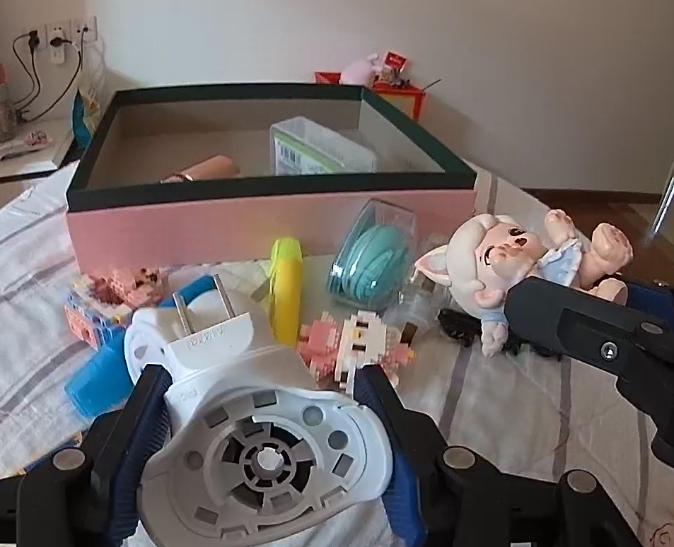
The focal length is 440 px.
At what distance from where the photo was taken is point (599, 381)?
0.233 metres

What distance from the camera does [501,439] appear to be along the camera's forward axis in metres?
0.197

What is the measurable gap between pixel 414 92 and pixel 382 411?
4.681ft

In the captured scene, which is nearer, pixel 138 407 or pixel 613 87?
pixel 138 407

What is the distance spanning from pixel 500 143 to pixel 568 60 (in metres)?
0.577

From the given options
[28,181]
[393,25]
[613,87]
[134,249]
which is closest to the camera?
[134,249]

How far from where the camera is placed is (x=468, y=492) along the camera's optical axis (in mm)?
72

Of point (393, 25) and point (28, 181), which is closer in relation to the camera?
point (28, 181)

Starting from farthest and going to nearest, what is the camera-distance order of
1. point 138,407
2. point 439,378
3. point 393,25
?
point 393,25 > point 439,378 > point 138,407

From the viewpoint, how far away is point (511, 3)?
1.455 meters

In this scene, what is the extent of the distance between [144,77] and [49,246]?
3.973 feet

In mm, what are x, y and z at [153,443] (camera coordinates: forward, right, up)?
(88, -40, -40)

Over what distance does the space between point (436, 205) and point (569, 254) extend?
16.9 centimetres

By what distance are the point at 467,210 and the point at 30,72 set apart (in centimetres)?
140.9

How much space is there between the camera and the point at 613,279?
0.449 ft

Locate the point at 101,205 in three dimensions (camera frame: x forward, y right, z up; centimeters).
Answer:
(23.0, -13.9, 4.1)

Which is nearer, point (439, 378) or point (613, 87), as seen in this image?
point (439, 378)

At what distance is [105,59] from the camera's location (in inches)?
44.38

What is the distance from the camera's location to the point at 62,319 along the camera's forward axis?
0.697ft

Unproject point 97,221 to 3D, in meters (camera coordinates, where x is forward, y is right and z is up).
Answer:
(0.232, -0.143, 0.031)

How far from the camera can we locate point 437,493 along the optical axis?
7.6 centimetres

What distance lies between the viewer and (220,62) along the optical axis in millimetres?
1277
